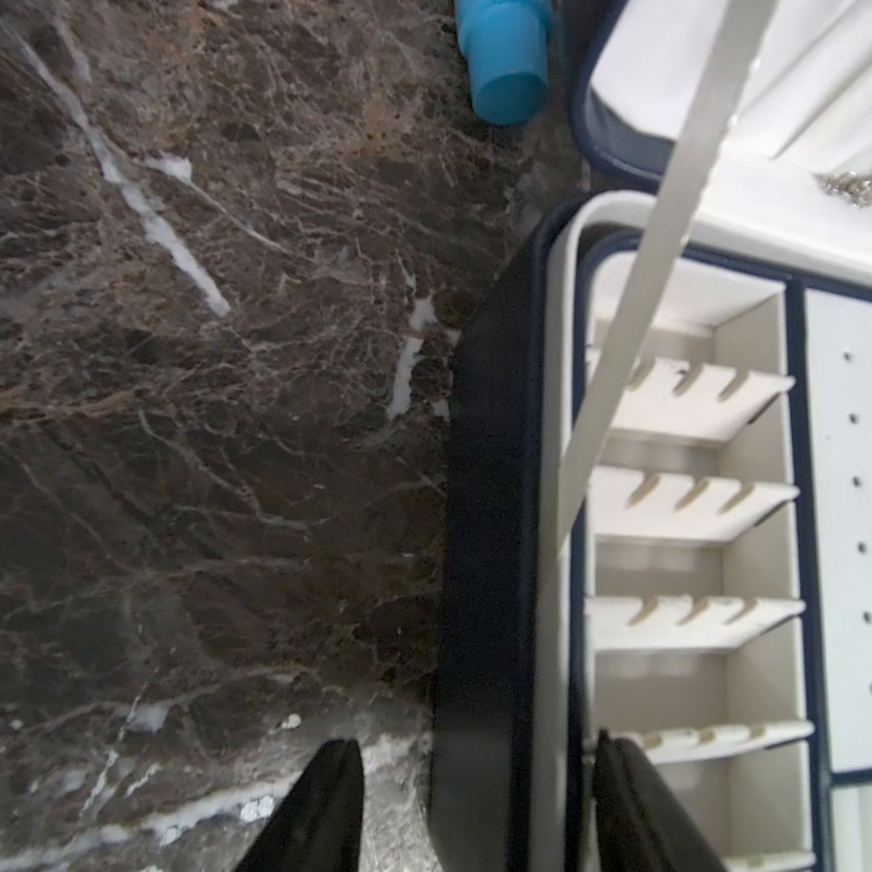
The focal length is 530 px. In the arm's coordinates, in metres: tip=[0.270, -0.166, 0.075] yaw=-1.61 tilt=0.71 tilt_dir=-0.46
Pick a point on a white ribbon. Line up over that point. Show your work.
White ribbon: pixel (651, 288)
Where the gripper would land: (405, 684)
Gap right in the image ≈ 0.015 m
Gap up in the image ≈ 0.071 m
Image right, in the arm's axes = (cos(yaw), sin(yaw)) = (cos(-1.61), sin(-1.61)) = (-0.039, -0.999)
Image up, in the arm's axes = (-sin(yaw), cos(yaw)) = (0.999, -0.039)
Move = gap right · image right + gap up · image up = 0.015 · (-0.039, -0.999) + 0.071 · (0.999, -0.039) = (0.070, -0.018) m
Goal = tip + move = (0.270, -0.166) + (0.070, -0.018) = (0.340, -0.184) m
Length of the move = √(0.070² + (-0.018)²) = 0.072 m
Lined up to begin with (within 0.02 m)? 0.072 ≥ 0.02, so no
